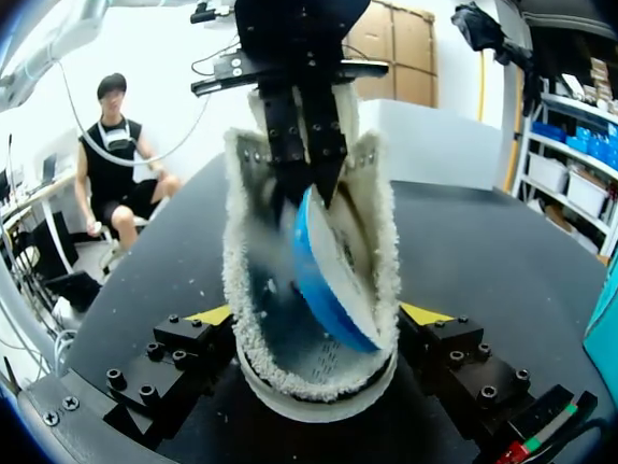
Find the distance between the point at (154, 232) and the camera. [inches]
Around 8.7 in.
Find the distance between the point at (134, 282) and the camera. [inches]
Around 5.8 in.
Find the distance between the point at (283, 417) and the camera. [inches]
Around 3.0 in.
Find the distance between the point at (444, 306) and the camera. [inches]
Around 5.2 in.
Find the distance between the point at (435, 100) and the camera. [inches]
Around 51.8 in.
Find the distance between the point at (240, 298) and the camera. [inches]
Around 3.2 in.
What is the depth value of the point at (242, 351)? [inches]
Around 3.0 in.
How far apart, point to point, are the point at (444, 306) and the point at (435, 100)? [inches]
Around 70.7 in.
